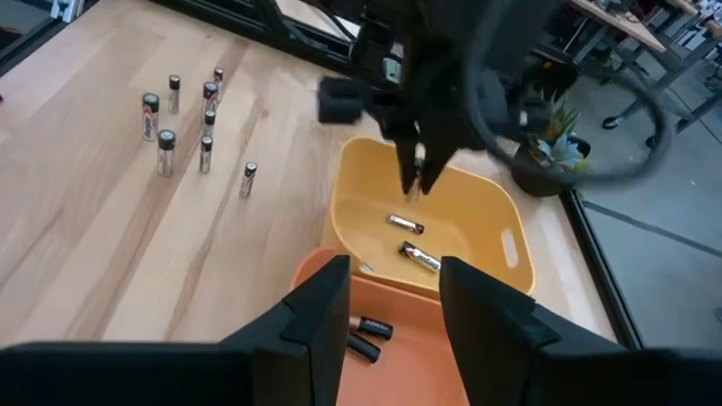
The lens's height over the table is 29.8cm.
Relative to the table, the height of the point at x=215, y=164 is 0.0cm.
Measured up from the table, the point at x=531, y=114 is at 19.1cm.
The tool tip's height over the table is 21.3cm.
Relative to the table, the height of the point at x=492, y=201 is 6.5cm.
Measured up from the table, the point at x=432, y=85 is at 19.7cm.
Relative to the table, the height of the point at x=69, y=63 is 0.0cm.
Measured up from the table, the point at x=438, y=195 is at 3.8cm.
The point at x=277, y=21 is 3.6cm above the table.
